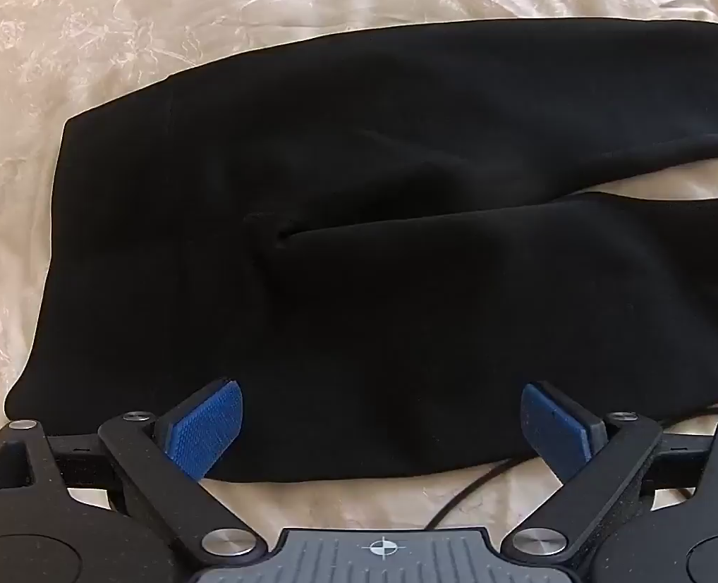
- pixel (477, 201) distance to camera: 27.6cm
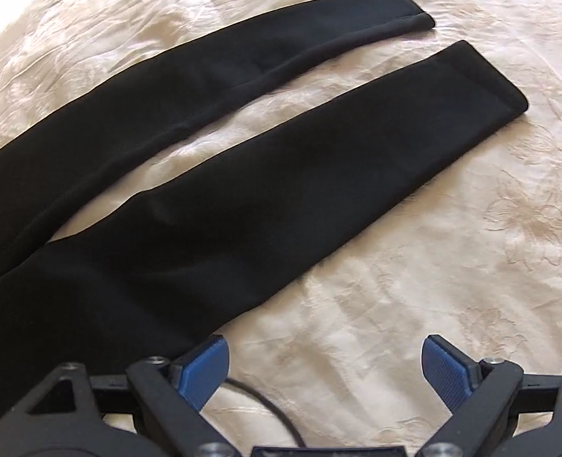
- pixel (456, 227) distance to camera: 25.6cm
